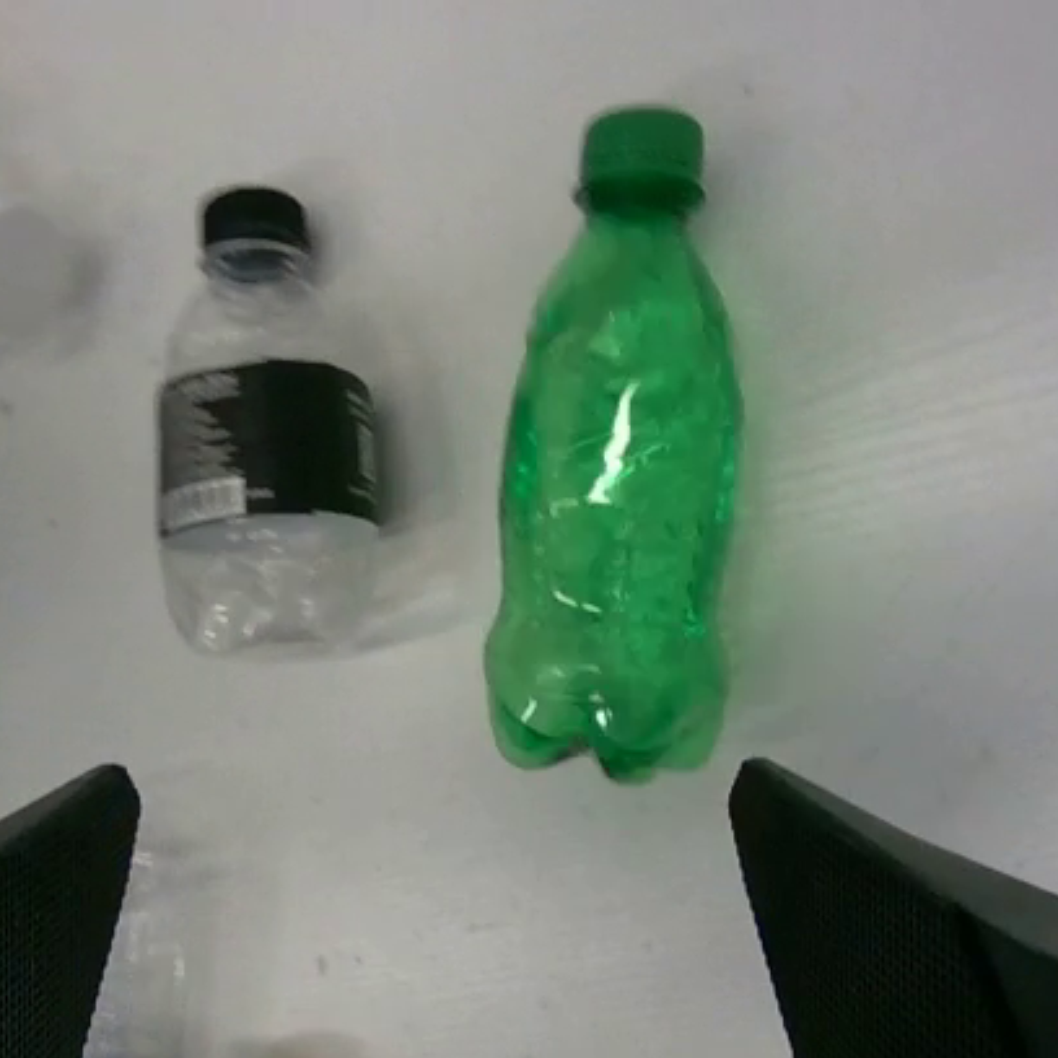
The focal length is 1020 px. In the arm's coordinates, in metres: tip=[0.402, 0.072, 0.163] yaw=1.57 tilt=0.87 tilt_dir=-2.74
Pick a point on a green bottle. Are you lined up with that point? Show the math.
Green bottle: at (613, 558)
Going straight down, the gripper lands at: (616, 677)
Offset right in the image: about -0.001 m
Offset up in the image: about 0.028 m
Image right, in the arm's axes = (cos(yaw), sin(yaw)) = (cos(1.57), sin(1.57)) = (0.001, 1.000)
Image up, in the arm's axes = (-sin(yaw), cos(yaw)) = (-1.000, 0.001)
Move = offset right * image right + offset up * image up = -0.001 * (0.001, 1.000) + 0.028 * (-1.000, 0.001) = (-0.028, -0.001) m
Goal = tip + move = (0.402, 0.072) + (-0.028, -0.001) = (0.374, 0.071) m
Length of the move = sqrt((-0.028)^2 + (-0.001)^2) = 0.028 m
Lined up (within 0.02 m)? 0.028 >= 0.02, so no
